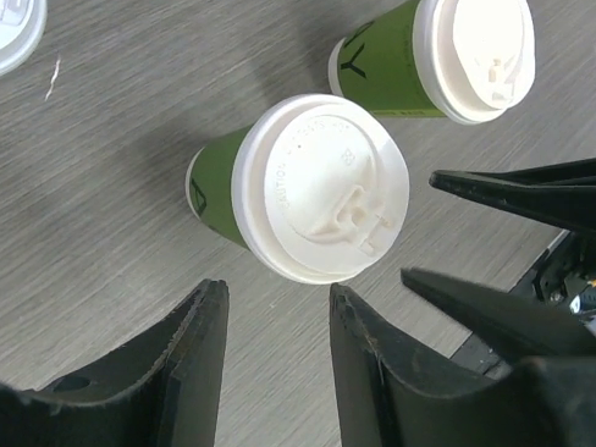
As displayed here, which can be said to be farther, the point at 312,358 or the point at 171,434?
the point at 312,358

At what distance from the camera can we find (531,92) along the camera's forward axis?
504mm

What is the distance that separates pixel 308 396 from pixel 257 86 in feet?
0.78

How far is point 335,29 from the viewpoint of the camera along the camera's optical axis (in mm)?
360

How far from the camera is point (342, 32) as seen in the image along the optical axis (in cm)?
36.4

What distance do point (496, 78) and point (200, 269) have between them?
216mm

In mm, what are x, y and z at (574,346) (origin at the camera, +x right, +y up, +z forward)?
(99, -44, 171)

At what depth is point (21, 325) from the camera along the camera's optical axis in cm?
26.1

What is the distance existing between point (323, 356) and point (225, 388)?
0.09 m

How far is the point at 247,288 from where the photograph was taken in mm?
338

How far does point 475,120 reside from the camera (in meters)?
0.29

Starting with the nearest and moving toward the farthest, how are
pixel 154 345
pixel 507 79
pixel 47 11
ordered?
pixel 154 345, pixel 47 11, pixel 507 79

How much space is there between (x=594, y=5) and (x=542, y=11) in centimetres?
10.5

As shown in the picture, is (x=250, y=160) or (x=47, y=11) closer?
(x=250, y=160)

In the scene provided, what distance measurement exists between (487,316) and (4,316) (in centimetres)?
24.4

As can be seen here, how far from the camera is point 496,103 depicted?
27.6 cm

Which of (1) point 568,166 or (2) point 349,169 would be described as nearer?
(1) point 568,166

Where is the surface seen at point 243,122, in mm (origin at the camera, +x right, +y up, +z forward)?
(-37, 68, 325)

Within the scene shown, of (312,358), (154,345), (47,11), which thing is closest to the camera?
(154,345)

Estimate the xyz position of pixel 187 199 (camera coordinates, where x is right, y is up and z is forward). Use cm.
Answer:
(-7.1, 1.5, 30.8)

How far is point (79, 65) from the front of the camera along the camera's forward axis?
0.27 meters

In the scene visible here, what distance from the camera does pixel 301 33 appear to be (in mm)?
343

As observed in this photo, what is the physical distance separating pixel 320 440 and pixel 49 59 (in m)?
0.34
